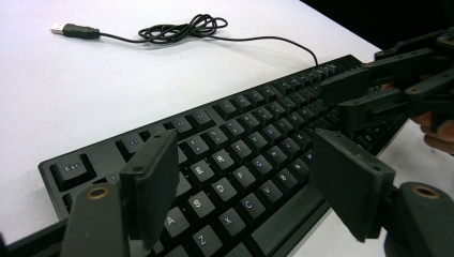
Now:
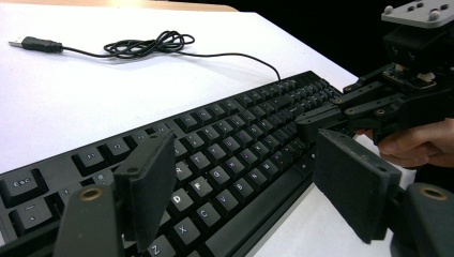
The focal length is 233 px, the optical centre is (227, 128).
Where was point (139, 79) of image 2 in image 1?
[174, 65]
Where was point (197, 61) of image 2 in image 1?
[231, 46]
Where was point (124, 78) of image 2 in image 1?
[160, 64]
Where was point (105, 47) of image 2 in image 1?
[140, 32]
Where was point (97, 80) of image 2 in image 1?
[134, 66]
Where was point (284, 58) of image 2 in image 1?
[320, 41]
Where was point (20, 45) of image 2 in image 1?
[61, 32]
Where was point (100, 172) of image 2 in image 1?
hidden
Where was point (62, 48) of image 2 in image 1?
[100, 34]
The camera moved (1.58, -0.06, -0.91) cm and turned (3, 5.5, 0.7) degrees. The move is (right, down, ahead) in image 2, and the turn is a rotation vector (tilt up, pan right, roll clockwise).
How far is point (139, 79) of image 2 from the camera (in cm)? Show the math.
Same point in image 1: (174, 65)
Lens distortion: small
Without the rotation = (174, 65) rotated by (-3, -5.5, -0.7) degrees = (150, 77)
Disparity in x = 150 - 139 = 11 px
Pixels from centre = 150 - 227 = -77 px
Depth = (focal length * move right - pixels from centre * move ahead) / disparity = (233 * 1.58 - (-77) * (-0.91)) / 11 = (368.14 - 70.07) / 11 = 298.07 / 11 = 27.1 cm
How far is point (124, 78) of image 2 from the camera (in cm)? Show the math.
Same point in image 1: (160, 64)
Lens distortion: small
Without the rotation = (160, 64) rotated by (-3, -5.5, -0.7) degrees = (135, 76)
Disparity in x = 135 - 124 = 11 px
Pixels from centre = 135 - 227 = -92 px
Depth = (focal length * move right - pixels from centre * move ahead) / disparity = (233 * 1.58 - (-92) * (-0.91)) / 11 = (368.14 - 83.72) / 11 = 284.42 / 11 = 25.9 cm
